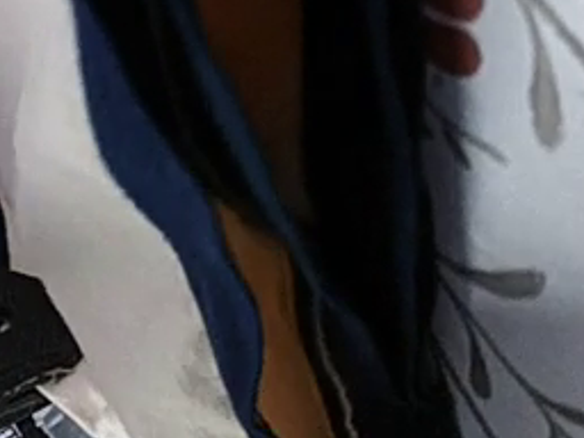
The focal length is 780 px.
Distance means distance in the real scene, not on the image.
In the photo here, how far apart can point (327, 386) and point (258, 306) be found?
0.049 ft

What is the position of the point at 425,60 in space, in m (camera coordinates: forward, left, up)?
(0.063, -0.011, 0.013)

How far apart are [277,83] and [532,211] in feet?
0.079

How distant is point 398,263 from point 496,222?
10 mm

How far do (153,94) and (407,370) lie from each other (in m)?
0.040

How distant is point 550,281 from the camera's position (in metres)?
0.066

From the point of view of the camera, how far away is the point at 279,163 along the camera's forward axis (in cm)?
6.9

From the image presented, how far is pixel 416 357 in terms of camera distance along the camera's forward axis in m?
0.084

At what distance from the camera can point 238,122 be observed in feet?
0.209

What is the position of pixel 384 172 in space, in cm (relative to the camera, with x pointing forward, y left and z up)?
(6.6, -0.8, 0.4)

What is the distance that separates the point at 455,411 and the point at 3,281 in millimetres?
105

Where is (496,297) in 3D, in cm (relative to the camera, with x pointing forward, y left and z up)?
(7.3, -2.0, -0.8)

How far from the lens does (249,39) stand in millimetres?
61

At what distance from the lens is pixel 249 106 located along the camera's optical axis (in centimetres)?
6.4

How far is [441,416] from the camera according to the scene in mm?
92

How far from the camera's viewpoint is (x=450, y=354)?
8.5 centimetres

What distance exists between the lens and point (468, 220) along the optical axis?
70 mm
